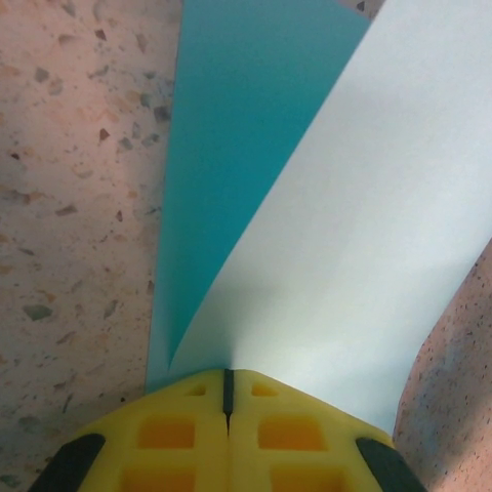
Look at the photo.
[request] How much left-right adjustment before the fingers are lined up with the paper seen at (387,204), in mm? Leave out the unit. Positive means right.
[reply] 47
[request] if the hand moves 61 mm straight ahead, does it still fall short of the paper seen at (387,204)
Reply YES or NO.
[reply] NO
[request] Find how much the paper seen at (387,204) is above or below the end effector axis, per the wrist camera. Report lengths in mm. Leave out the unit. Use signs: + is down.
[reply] -30
